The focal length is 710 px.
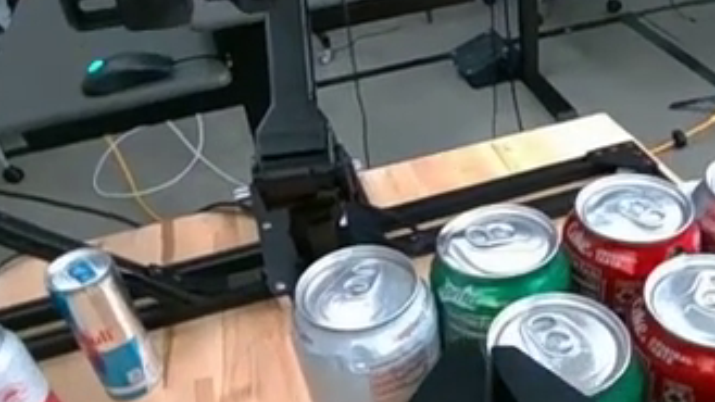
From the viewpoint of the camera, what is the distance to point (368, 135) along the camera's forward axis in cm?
264.8

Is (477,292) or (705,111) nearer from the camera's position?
(477,292)

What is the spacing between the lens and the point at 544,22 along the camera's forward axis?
322.0 cm

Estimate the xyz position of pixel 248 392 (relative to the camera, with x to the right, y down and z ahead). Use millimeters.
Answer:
(-94, 169, 622)

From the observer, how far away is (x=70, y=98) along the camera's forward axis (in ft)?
3.378

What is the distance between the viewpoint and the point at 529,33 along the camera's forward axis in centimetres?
275.4

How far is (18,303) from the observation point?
30.10 inches

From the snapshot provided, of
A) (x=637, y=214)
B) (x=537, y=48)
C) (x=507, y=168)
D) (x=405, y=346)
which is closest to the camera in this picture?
(x=405, y=346)

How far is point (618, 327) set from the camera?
0.848 feet

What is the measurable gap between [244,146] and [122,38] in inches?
61.65

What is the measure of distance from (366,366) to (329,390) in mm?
28

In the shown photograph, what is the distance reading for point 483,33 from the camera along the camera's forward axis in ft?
10.433

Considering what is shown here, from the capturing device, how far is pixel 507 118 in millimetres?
2601

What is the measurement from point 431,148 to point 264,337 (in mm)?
1888

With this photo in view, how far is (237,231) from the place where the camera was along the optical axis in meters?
0.819

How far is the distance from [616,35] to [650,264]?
9.974ft

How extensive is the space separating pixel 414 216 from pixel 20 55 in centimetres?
76.7

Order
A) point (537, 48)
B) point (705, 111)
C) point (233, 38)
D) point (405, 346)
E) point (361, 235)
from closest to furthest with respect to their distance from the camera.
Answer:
point (405, 346) → point (361, 235) → point (233, 38) → point (705, 111) → point (537, 48)

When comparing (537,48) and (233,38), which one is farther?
(537,48)

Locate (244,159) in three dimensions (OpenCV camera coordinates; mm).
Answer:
(-402, -146, 2644)

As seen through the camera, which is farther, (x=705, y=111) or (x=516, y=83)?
(x=516, y=83)

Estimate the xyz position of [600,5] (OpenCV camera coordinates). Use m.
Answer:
(1.166, -0.932, 3.303)

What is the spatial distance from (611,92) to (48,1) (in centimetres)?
198.9
